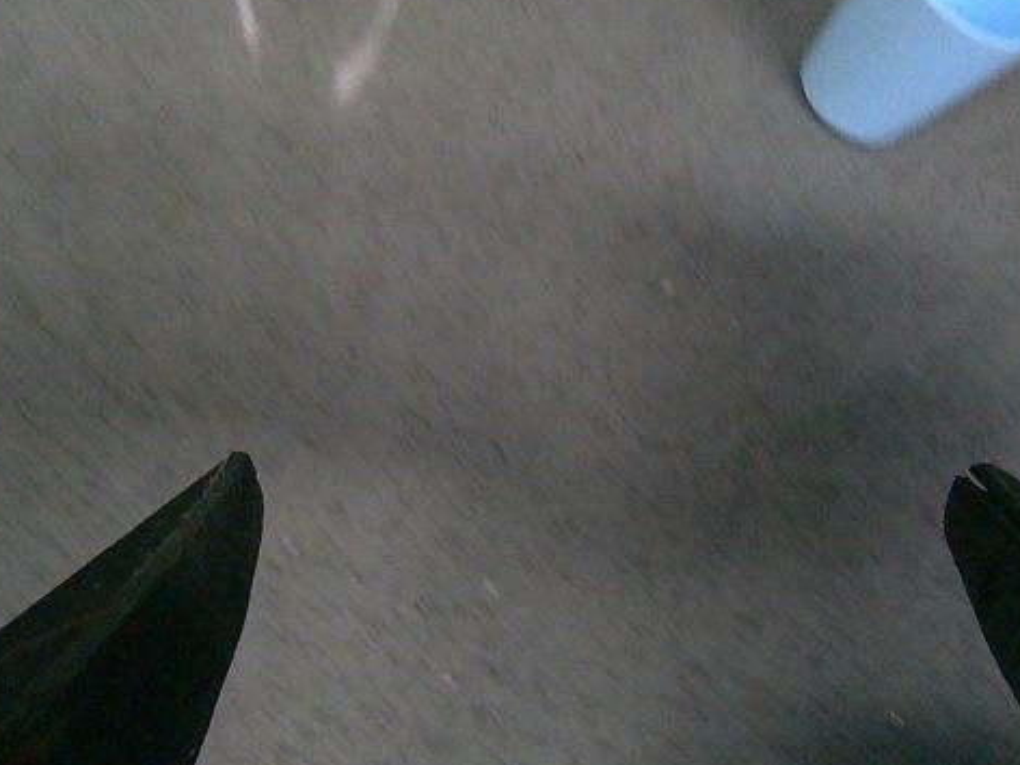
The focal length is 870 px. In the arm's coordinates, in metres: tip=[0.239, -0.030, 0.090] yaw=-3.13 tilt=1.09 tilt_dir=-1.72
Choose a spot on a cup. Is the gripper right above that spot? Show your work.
Cup: pixel (917, 16)
Spot straight below the gripper: (363, 681)
Error right in the image ≈ 0.172 m
Error up in the image ≈ 0.231 m
Image right, in the arm's axes = (cos(yaw), sin(yaw)) = (cos(-3.13), sin(-3.13)) = (-1.000, -0.012)
Image up, in the arm's axes = (-sin(yaw), cos(yaw)) = (0.012, -1.000)
Move = error right × image right + error up × image up = 0.172 × (-1.000, -0.012) + 0.231 × (0.012, -1.000) = (-0.169, -0.233) m
New position = tip + move = (0.239, -0.030) + (-0.169, -0.233) = (0.070, -0.263) m
Distance to move = √((-0.169)² + (-0.233)²) = 0.288 m
Lined up (within 0.02 m)? 0.288 ≥ 0.02, so no
